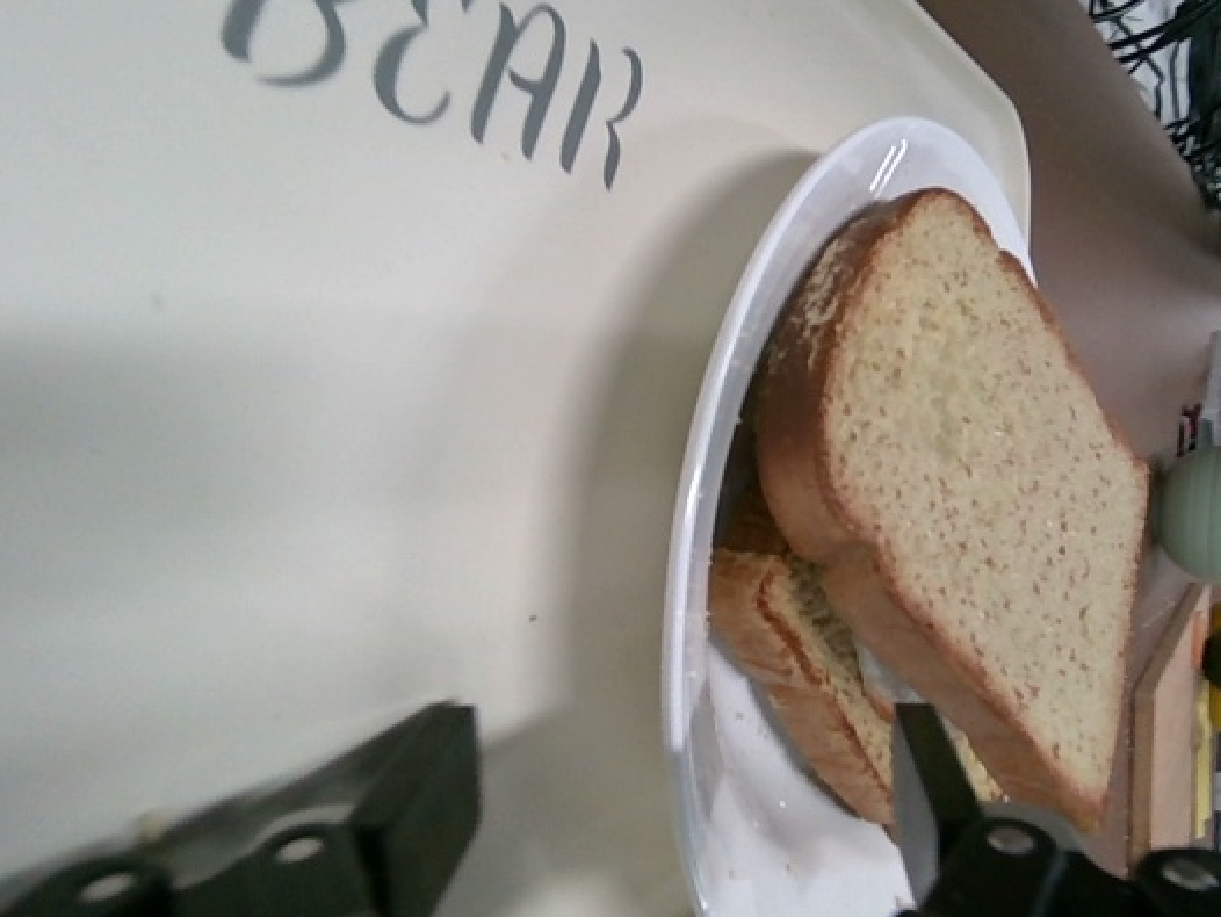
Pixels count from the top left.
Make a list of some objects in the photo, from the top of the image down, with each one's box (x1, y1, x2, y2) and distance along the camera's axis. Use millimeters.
- bread slice: [754, 190, 1149, 829]; 191 mm
- bread slice: [710, 548, 1000, 826]; 185 mm
- wooden cutting board: [1128, 585, 1212, 864]; 776 mm

